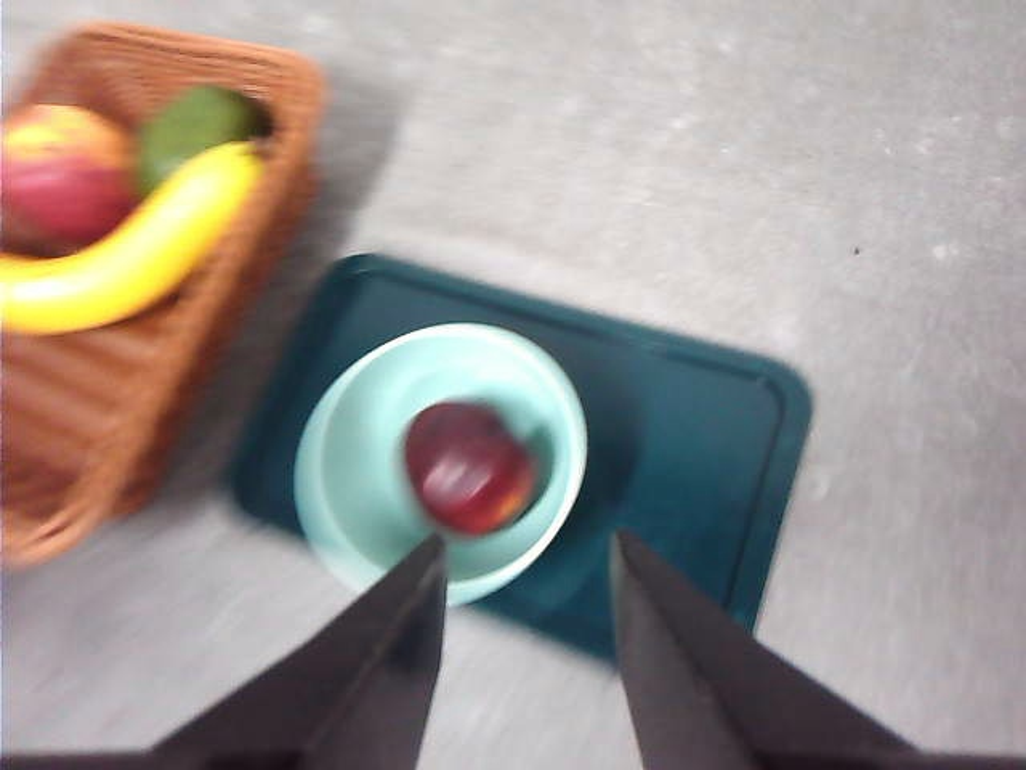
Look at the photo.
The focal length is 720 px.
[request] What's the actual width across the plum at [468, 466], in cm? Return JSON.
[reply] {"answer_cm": 6}
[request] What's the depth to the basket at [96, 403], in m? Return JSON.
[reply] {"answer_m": 0.40}
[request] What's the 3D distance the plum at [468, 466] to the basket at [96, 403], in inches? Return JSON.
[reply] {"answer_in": 9}
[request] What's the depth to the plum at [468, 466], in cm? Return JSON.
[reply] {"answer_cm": 30}
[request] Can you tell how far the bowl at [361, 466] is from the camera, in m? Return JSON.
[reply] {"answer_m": 0.33}
